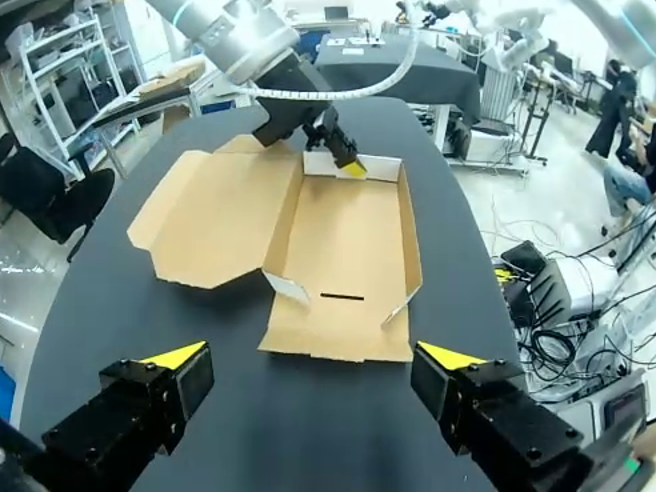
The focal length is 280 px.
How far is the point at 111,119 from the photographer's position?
1.113 m

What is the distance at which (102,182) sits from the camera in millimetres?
1245

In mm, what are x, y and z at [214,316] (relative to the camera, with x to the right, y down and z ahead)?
(-132, 82, 299)

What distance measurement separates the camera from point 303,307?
0.952 feet

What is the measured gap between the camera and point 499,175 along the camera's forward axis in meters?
1.662

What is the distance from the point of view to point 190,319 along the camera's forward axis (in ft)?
0.977

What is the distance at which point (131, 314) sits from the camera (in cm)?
30.4

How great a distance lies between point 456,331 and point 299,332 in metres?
0.167

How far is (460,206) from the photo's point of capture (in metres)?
0.391

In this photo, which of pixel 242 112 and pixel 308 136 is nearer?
pixel 308 136

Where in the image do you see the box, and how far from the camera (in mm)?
[340, 255], 330 mm

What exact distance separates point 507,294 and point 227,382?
113.8 centimetres

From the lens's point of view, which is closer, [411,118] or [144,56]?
[411,118]

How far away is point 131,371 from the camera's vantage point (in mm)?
62

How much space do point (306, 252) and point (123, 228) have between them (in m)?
0.367

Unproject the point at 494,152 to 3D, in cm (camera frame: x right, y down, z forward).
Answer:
(107.4, -59.9, 150.6)

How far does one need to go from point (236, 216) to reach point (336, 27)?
398.1cm

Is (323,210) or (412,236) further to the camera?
(323,210)
